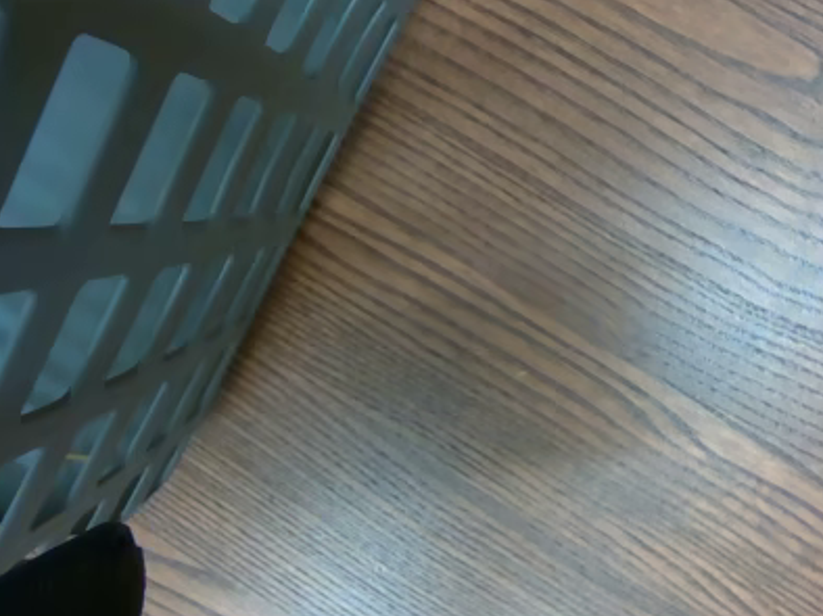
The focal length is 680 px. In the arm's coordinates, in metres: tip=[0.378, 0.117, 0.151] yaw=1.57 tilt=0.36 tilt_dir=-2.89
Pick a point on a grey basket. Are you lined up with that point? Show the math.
Grey basket: pixel (40, 341)
Where the gripper would land: (529, 370)
Error right in the picture ~ -0.078 m
Error up in the picture ~ 0.028 m
Picture right, in the arm's axes = (cos(yaw), sin(yaw)) = (cos(1.57), sin(1.57)) = (0.001, 1.000)
Picture up, in the arm's axes = (-sin(yaw), cos(yaw)) = (-1.000, 0.001)
Move = error right * picture right + error up * picture up = -0.078 * (0.001, 1.000) + 0.028 * (-1.000, 0.001) = (-0.028, -0.078) m
Target = tip + move = (0.378, 0.117) + (-0.028, -0.078) = (0.350, 0.039) m
Length of the move = sqrt((-0.028)**2 + (-0.078)**2) = 0.083 m
Lined up (within 0.02 m)? 0.083 >= 0.02, so no
